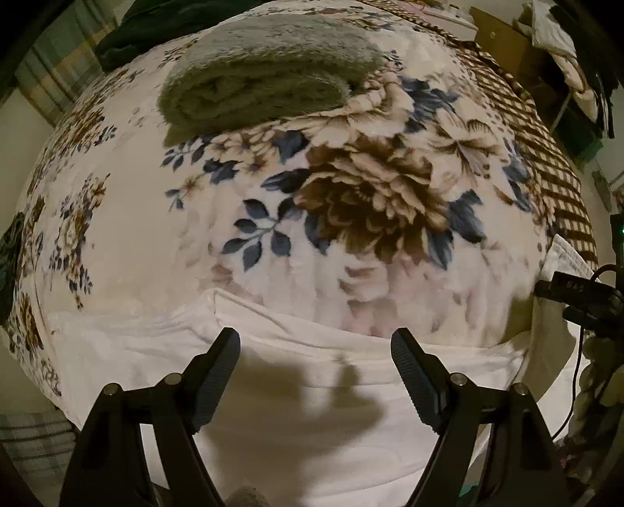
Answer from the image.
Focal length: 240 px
Prompt: In this image, which is closer: the spot at pixel x=445, y=382 or the spot at pixel x=166, y=284? Answer in JSON.
Response: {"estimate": "spot at pixel x=445, y=382"}

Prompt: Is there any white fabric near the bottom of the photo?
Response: Yes, there is white fabric near the bottom.

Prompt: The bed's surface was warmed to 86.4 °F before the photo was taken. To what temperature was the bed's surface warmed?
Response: It was warmed to 86.4 °F.

Prompt: Say how far the plush floral blanket at x=371, y=203 is from the rolled grey-green towel at x=265, y=78. [mm] Answer in JSON.
Response: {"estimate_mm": 188}

Prompt: Depth of the rolled grey-green towel at x=265, y=78 from the viewer? [mm] Answer in JSON.
Response: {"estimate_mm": 205}

Prompt: How far does the camera sit from the plush floral blanket at x=371, y=203? [mm] Answer in JSON.
Response: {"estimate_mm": 217}

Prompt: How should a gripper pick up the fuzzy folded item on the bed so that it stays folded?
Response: Grip all the layers together and lift slowly.

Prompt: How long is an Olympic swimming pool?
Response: An Olympic swimming pool is 50 metres long.

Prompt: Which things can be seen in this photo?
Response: A bed with a patterned blanket, a folded fuzzy cloth, a white cloth, some dark fabric and black gripper parts are in view.

